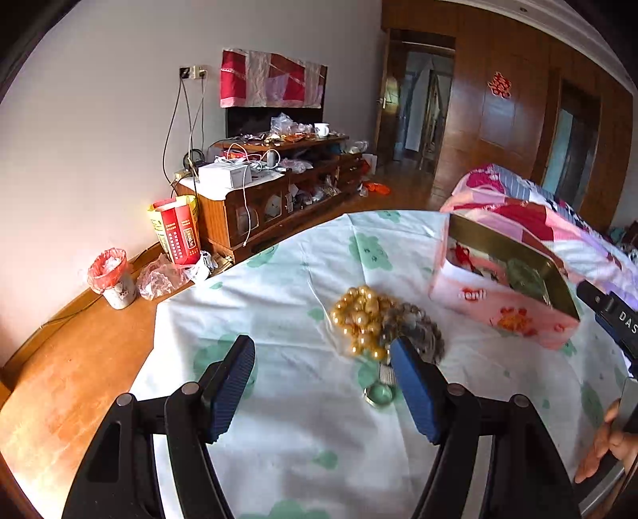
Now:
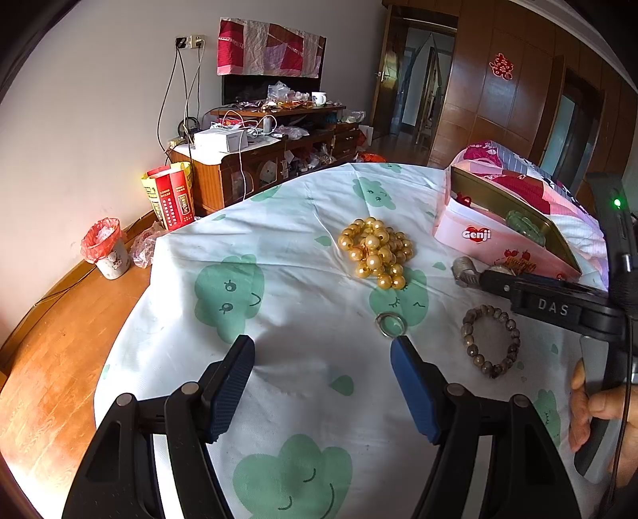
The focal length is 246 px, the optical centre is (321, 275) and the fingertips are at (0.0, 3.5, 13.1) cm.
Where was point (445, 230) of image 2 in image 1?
[440, 292]
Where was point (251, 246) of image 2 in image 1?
[246, 323]
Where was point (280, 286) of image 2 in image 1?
[272, 366]
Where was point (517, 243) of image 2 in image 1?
[513, 301]
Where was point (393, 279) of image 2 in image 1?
[383, 353]
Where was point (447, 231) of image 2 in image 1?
[443, 292]
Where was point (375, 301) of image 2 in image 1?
[364, 376]
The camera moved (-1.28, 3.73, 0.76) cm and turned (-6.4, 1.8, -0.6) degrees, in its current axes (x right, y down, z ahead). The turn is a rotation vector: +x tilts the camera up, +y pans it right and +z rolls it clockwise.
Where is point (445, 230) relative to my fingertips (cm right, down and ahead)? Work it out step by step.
In image 1: (440, 292)
Lens distortion: too large to triangulate
Depth by eye ~ 22.3 cm
Right of the camera ~ 12.5 cm
Down from the camera ~ -4.5 cm
Offset = (right, down, depth) - fingertips = (12.5, -4.5, 22.3) - (0.0, 3.5, 13.1) = (12.5, -8.0, 9.2) cm
Between the fingers? no
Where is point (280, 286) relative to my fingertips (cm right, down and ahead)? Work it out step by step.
In image 1: (272, 366)
Lens distortion: too large to triangulate
Depth by eye ~ 15.5 cm
Right of the camera = (x - centre x) * depth / focal length = (280 - 321) * 15.5 / 246 = -2.6 cm
Down from the camera = (y - centre y) * depth / focal length = (286 - 275) * 15.5 / 246 = 0.7 cm
Offset = (right, down, depth) - fingertips = (-2.6, 0.7, 15.5) - (0.0, 3.5, 13.1) = (-2.6, -2.8, 2.4) cm
Between the fingers? no
